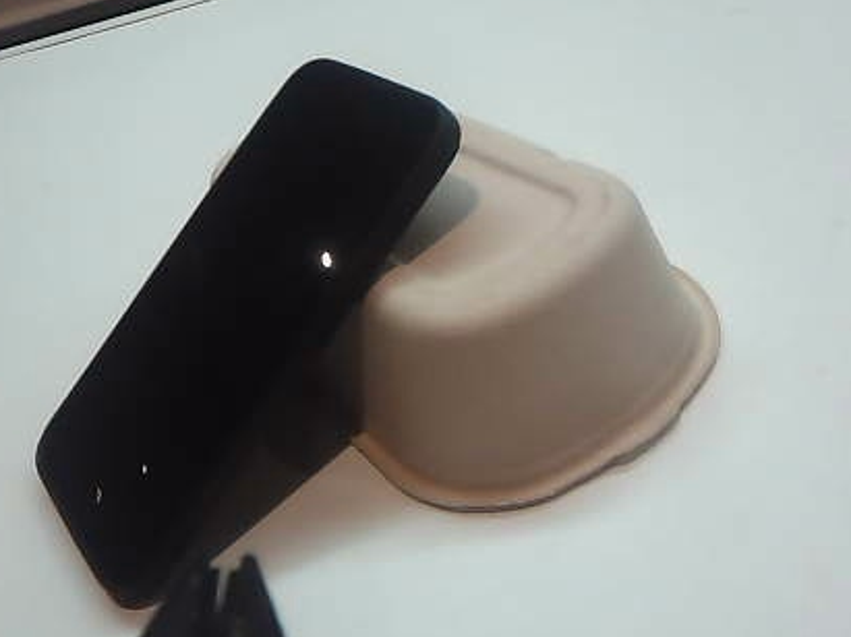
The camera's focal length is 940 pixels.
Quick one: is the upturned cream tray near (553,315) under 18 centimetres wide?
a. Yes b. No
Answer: a. Yes
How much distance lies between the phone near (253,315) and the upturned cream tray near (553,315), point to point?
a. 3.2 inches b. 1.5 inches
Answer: a. 3.2 inches
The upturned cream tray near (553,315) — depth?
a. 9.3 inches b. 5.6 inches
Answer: a. 9.3 inches
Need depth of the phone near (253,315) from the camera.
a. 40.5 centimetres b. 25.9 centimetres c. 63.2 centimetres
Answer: b. 25.9 centimetres
